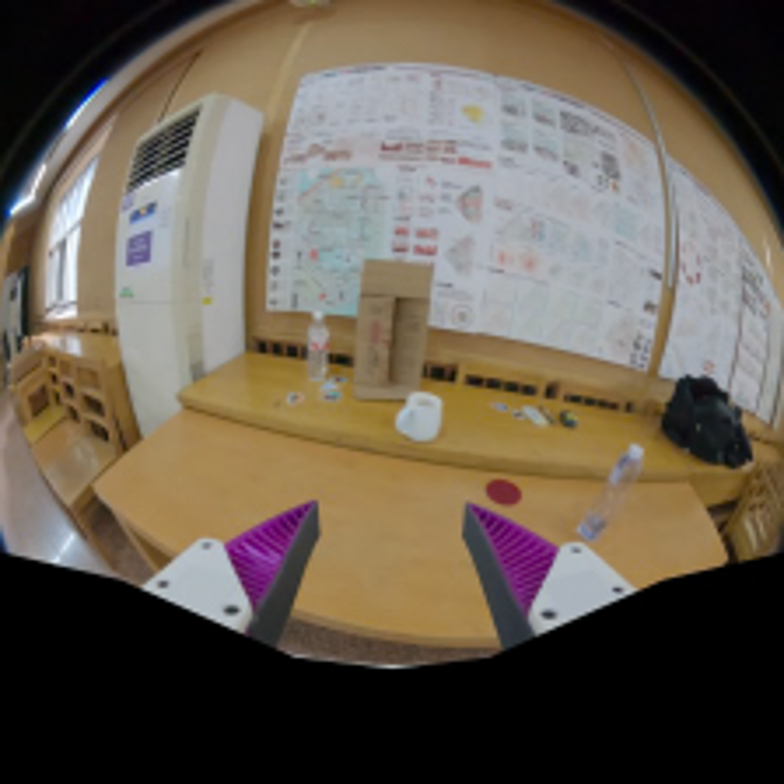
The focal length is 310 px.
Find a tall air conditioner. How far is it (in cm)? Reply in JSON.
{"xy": [183, 215], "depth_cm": 64.5}
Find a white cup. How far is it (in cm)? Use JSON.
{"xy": [421, 418], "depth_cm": 70.3}
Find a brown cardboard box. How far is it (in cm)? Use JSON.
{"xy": [397, 295], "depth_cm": 89.0}
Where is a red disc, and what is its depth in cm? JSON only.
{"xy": [498, 491], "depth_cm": 66.4}
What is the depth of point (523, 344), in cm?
108.1
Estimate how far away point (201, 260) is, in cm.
79.5
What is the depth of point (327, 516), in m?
0.553
